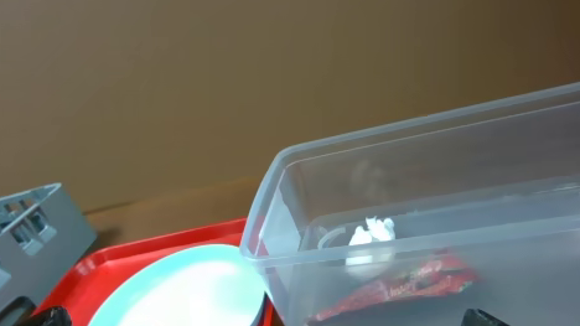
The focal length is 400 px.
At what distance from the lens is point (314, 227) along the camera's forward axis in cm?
42.6

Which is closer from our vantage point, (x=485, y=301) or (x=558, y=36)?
(x=485, y=301)

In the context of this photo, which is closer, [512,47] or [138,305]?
[138,305]

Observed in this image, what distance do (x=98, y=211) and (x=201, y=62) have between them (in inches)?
13.45

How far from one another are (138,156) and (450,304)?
1.747ft

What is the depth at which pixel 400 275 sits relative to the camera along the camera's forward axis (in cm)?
24.6

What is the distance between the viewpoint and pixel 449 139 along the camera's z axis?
0.378 meters

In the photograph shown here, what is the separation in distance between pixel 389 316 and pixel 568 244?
11.1 centimetres

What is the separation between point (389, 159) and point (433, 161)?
0.131 feet

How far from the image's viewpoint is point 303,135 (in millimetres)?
596

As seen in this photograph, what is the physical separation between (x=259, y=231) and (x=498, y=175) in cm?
23.8

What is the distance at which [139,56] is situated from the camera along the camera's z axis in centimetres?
57.1

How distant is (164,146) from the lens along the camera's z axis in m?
0.630

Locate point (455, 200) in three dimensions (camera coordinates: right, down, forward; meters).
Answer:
(0.163, 0.037, 0.405)

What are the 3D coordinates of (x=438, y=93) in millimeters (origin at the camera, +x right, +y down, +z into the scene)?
(196, -92, 551)

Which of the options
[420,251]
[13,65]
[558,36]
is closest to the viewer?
[420,251]

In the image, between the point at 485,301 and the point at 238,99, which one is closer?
the point at 485,301

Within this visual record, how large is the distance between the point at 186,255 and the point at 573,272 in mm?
354

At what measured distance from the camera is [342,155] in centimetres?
39.7

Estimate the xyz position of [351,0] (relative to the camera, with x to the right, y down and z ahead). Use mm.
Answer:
(76, -202, 514)

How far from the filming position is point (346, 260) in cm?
24.5

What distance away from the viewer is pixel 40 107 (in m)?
0.623

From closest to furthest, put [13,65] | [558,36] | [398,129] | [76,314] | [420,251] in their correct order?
[420,251] → [398,129] → [76,314] → [558,36] → [13,65]
